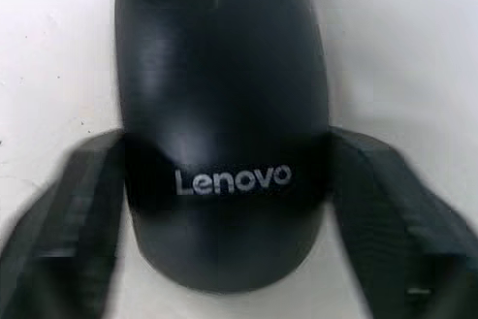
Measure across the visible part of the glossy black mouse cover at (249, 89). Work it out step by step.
Real size ~ 5.1 cm
Edge pixels: (120, 100), (325, 84)
Size in pixels = sqrt((325 - 120)**2 + (100 - 84)**2) = 206 px
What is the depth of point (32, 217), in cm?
6.2
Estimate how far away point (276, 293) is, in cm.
9.3
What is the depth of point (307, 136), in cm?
8.6
